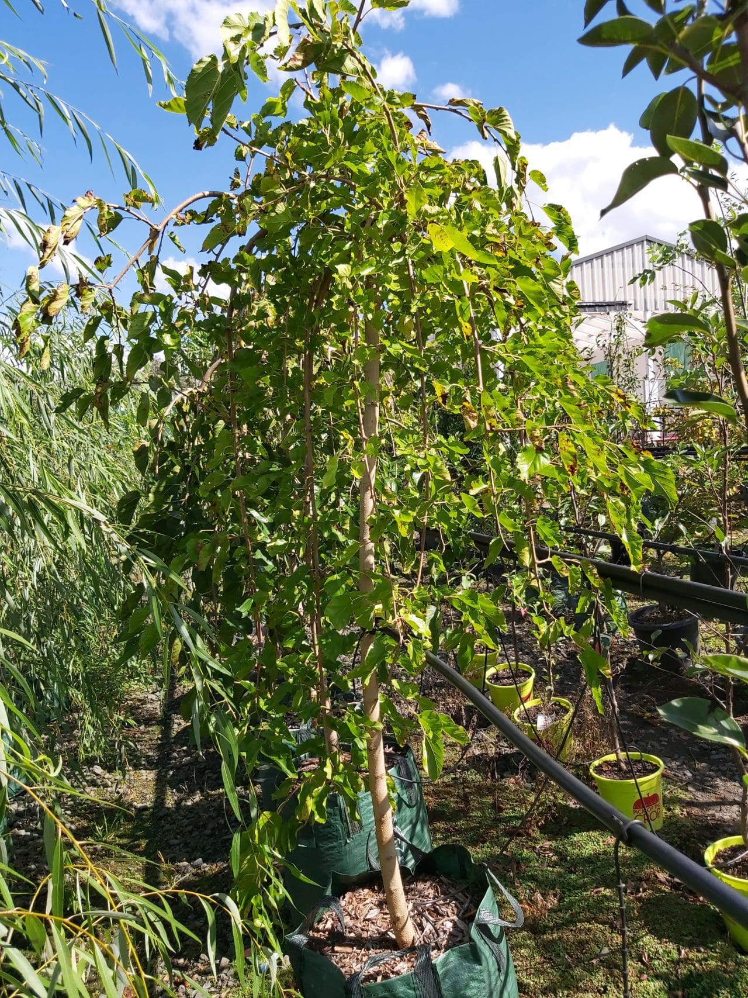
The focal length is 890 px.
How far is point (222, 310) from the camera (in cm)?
193.6
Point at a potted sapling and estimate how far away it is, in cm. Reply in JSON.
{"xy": [622, 763], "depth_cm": 286.3}
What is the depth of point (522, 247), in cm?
157.9
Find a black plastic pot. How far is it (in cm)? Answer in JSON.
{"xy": [665, 636], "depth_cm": 413.1}
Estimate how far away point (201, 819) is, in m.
3.179
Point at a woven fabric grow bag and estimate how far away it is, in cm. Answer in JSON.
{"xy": [357, 839], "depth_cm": 246.0}
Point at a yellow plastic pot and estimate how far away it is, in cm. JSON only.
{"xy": [632, 793], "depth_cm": 267.9}
